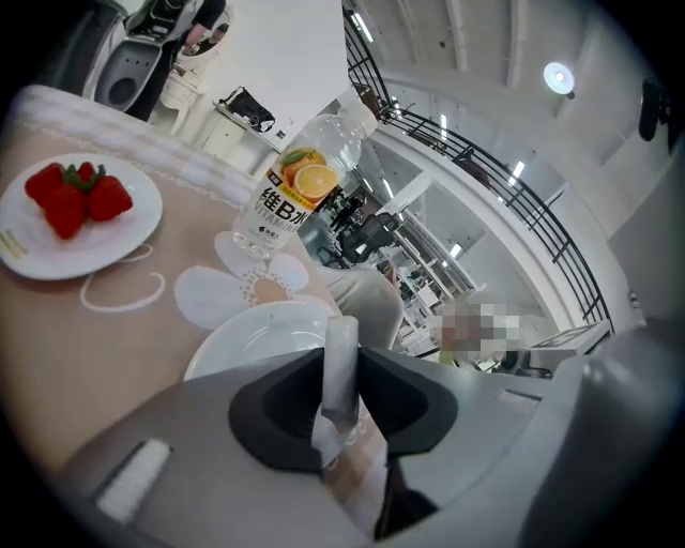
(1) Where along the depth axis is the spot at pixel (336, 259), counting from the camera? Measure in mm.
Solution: The spot at pixel (336, 259) is at a depth of 2536 millimeters.
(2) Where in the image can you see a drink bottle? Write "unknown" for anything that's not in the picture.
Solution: (304, 178)
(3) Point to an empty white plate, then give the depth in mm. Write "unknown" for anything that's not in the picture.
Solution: (252, 336), 102 millimeters
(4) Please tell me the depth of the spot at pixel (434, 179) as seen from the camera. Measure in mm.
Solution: From where the picture was taken, the spot at pixel (434, 179) is about 2463 millimeters away.
